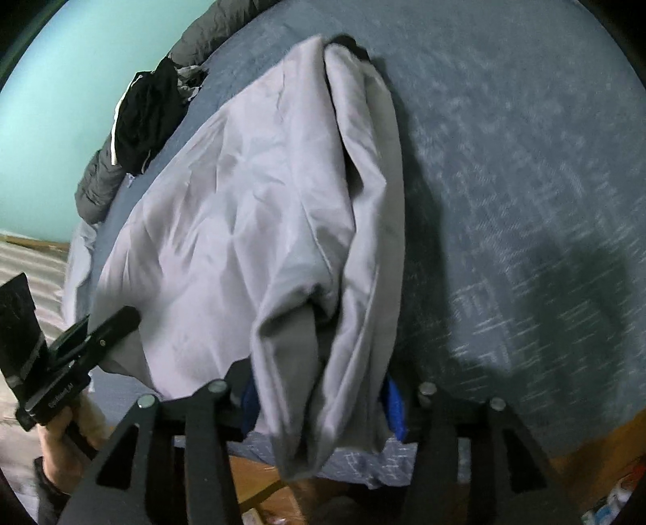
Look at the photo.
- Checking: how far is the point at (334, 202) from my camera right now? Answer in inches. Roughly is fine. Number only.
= 5
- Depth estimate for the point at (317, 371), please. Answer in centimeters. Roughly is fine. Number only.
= 10
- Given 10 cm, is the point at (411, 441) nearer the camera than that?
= Yes
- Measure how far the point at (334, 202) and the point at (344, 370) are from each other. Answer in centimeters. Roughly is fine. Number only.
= 8
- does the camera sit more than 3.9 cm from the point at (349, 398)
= Yes
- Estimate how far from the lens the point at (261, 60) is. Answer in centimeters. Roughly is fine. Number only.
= 36
